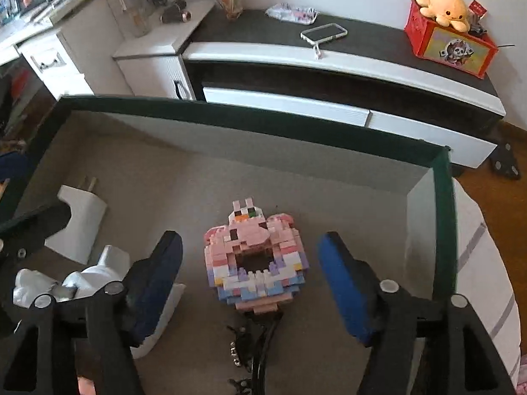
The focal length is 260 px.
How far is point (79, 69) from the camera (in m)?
0.699
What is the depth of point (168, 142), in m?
0.182
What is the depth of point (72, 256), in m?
0.136
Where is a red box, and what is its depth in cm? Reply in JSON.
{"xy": [455, 55], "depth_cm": 62.7}
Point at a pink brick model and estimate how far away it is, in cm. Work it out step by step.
Pixel: (255, 257)
Opposite edges: (206, 267), (302, 245)
Apparent size = √((302 - 206)² + (267 - 245)²) = 98 px
Actual size ≈ 5.0 cm
Distance = focal length · actual size / apparent size = 260 · 5.0 / 98 = 13.3 cm
